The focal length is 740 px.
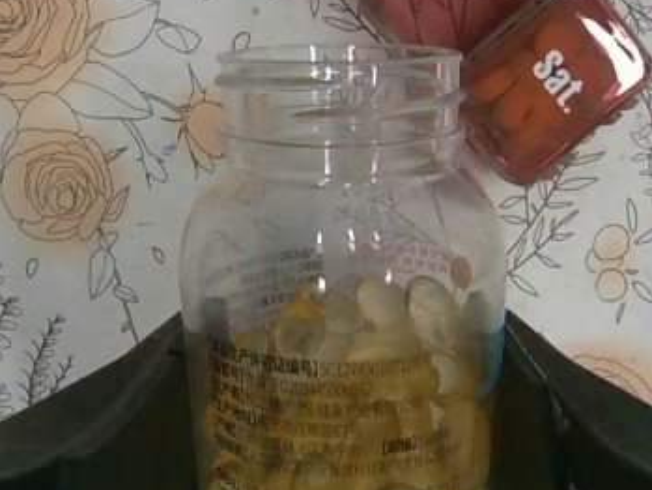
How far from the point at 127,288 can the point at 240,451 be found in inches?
3.19

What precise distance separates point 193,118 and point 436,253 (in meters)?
0.089

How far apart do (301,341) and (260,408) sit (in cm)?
1.2

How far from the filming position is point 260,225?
102 millimetres

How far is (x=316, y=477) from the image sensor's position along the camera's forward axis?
0.336 feet

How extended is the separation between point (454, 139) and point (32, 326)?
0.387 feet

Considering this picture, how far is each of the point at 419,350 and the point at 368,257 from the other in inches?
0.57

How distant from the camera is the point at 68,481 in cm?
7.1

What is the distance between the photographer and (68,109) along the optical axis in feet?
0.560

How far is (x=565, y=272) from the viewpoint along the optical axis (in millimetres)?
178

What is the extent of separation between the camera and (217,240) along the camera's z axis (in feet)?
0.349

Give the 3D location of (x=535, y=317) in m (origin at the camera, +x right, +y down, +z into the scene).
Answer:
(0.051, 0.018, 0.179)

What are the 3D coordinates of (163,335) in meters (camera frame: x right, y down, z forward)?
(-0.027, 0.015, 0.122)

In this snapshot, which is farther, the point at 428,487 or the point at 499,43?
the point at 499,43

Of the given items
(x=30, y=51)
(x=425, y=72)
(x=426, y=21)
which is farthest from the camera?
(x=30, y=51)

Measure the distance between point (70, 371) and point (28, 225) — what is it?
0.036m

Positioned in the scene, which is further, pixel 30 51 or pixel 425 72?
pixel 30 51

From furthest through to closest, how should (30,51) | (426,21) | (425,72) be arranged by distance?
(30,51) → (426,21) → (425,72)

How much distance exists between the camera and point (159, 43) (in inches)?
6.65

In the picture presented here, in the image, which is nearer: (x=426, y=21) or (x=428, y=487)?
(x=428, y=487)

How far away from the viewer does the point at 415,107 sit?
101 millimetres

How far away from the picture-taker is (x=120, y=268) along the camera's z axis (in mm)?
176

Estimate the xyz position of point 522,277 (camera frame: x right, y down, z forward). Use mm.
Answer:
(48, 8, 178)
